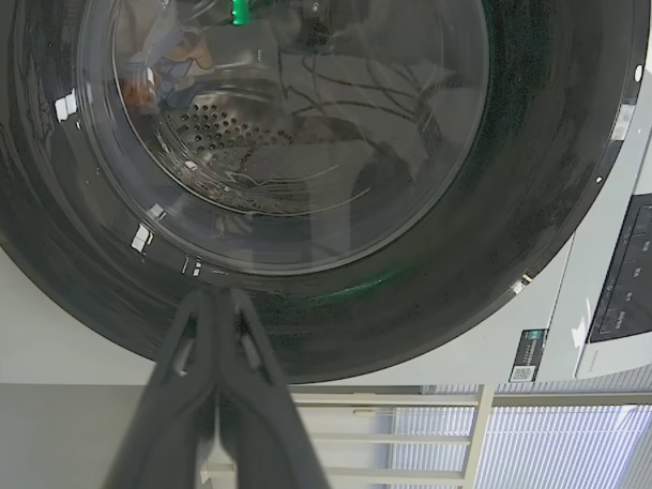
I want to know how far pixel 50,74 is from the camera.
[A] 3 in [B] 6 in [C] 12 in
C
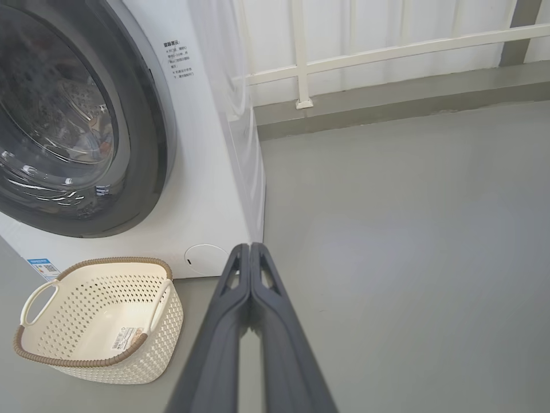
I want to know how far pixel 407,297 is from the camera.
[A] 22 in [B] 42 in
A
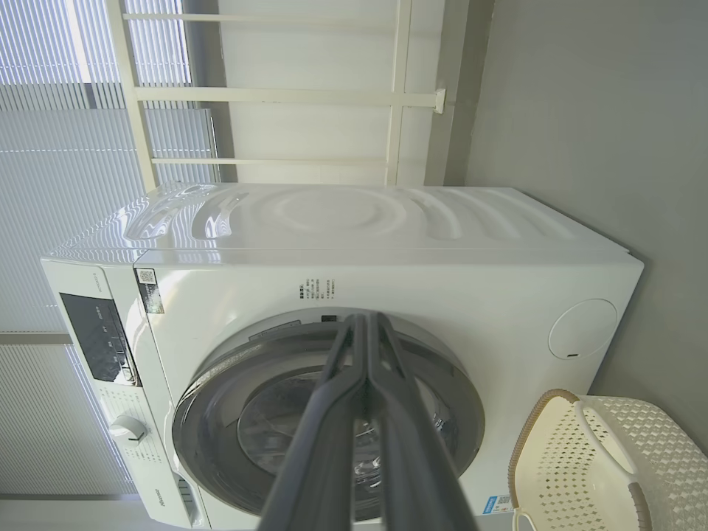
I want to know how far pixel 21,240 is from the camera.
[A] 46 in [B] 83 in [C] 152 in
A
